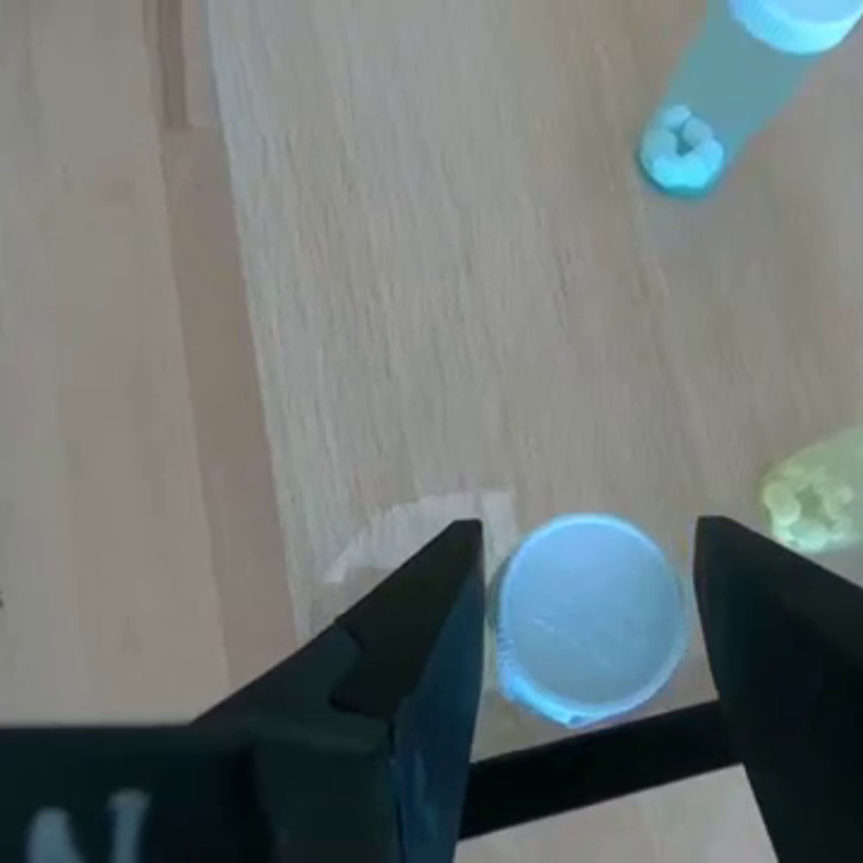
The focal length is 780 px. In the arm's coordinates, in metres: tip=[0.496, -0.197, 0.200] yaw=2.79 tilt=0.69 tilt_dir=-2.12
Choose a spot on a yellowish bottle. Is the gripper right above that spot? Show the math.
Yellowish bottle: pixel (586, 614)
Where the gripper would land: (589, 557)
Offset right in the picture ~ -0.002 m
Offset up in the picture ~ -0.008 m
Picture right, in the arm's axes = (cos(yaw), sin(yaw)) = (cos(2.79), sin(2.79)) = (-0.939, 0.344)
Picture up, in the arm's axes = (-sin(yaw), cos(yaw)) = (-0.344, -0.939)
Move = offset right * picture right + offset up * picture up = -0.002 * (-0.939, 0.344) + (-0.008) * (-0.344, -0.939) = (0.005, 0.007) m
Target = tip + move = (0.496, -0.197) + (0.005, 0.007) = (0.501, -0.190) m
Length of the move = sqrt(0.005**2 + 0.007**2) = 0.009 m
Lined up (within 0.02 m)? 0.009 < 0.02, so yes
